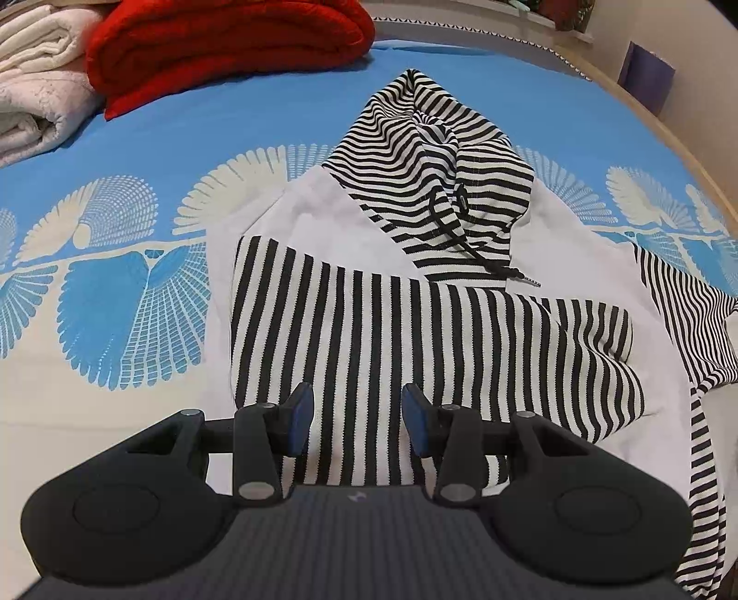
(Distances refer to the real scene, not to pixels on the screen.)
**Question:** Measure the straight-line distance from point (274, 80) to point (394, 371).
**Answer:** about 58.2 cm

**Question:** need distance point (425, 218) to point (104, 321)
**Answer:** about 33.3 cm

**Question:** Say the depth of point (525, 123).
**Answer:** about 48.7 cm

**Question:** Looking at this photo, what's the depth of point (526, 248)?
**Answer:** about 33.1 cm

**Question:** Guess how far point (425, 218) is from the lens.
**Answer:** about 32.6 cm

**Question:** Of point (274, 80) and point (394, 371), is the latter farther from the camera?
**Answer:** nope

